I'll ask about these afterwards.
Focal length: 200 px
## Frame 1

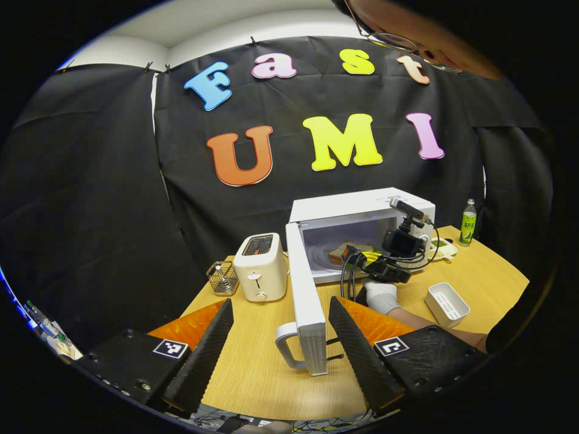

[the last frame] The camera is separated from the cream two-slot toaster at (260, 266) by 18.3 in.
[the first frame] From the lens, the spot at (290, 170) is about 32.2 in away.
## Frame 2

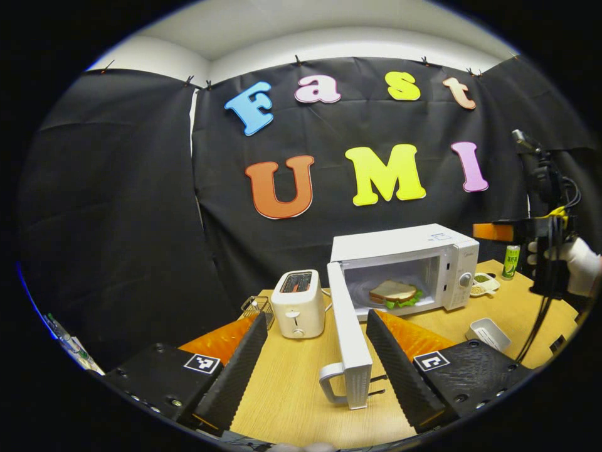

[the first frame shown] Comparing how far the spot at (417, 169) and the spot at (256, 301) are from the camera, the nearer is the spot at (256, 301).
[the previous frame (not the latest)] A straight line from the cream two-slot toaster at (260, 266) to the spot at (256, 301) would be 5.6 in long.
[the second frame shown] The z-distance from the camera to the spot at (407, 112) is 28.4 in.
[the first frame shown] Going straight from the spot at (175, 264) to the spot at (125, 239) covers 11.4 in.
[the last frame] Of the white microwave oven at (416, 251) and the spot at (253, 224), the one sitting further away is the spot at (253, 224).
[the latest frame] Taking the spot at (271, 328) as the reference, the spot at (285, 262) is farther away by 12.7 in.
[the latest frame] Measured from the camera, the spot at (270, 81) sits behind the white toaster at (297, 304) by 12.6 in.
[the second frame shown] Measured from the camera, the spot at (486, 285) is 17.7 in away.
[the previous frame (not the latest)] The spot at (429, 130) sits 27.5 in from the camera.
